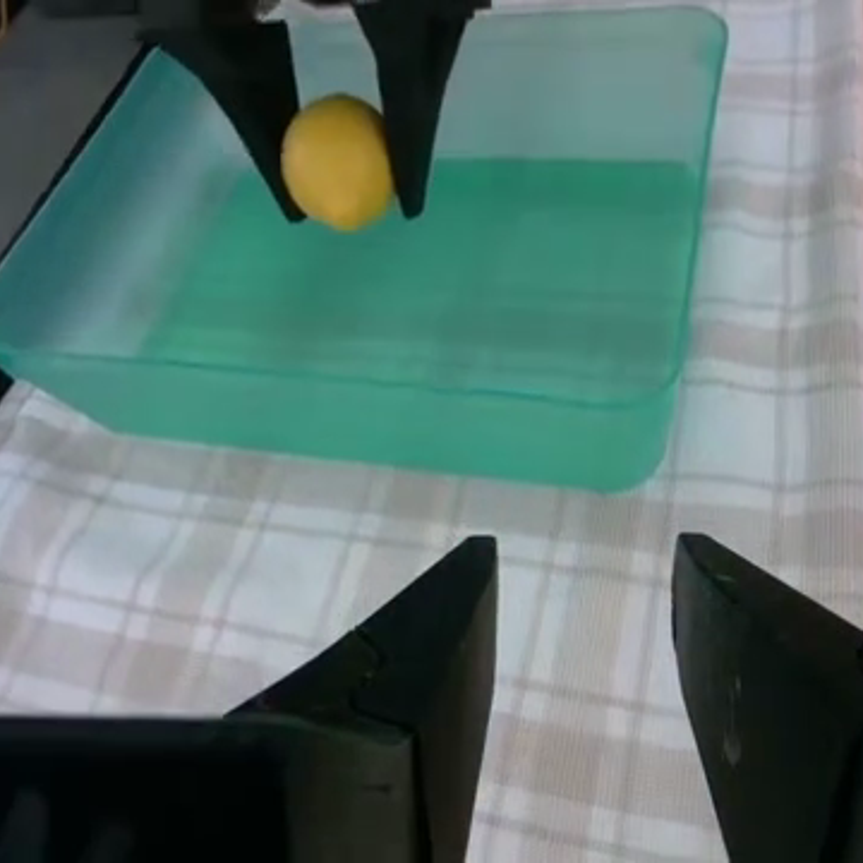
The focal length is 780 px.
> If grasping right here misses the yellow lemon, was the gripper too far to the right or left in the camera view?
Right
> Shifting the gripper to the camera's left: is that moving closer to the tupperware?
Yes
